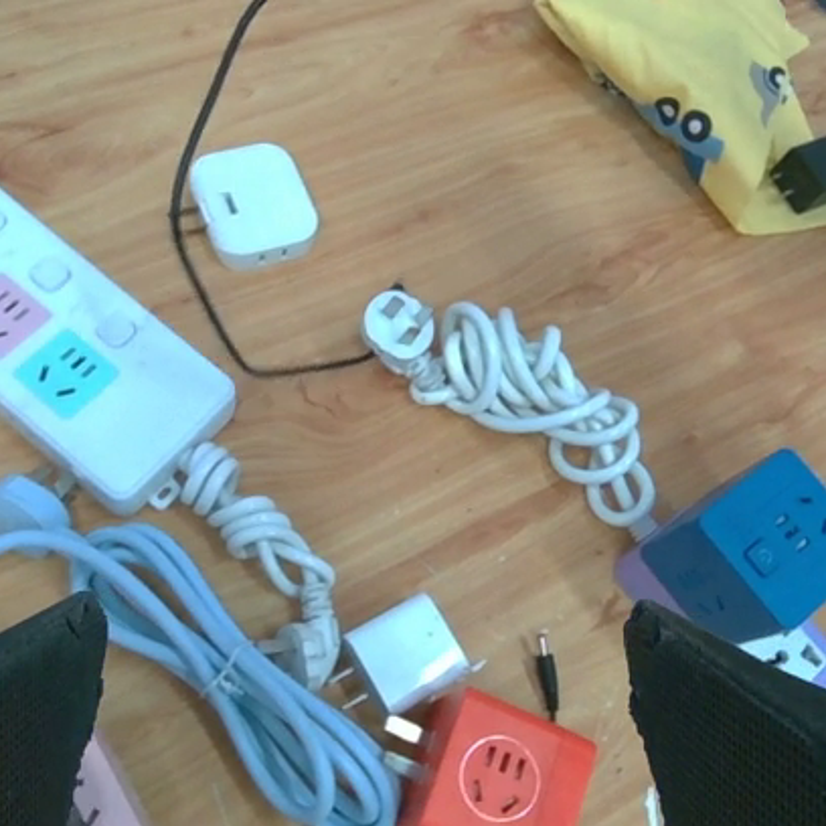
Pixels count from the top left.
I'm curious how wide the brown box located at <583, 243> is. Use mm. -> No brown box in view, so I can't say.
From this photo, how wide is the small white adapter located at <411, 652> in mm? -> 43 millimetres
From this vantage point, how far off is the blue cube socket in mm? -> 355 millimetres
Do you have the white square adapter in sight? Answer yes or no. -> yes
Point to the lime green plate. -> I can't answer that: there isn't a lime green plate in the photo.
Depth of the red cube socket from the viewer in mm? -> 336 millimetres
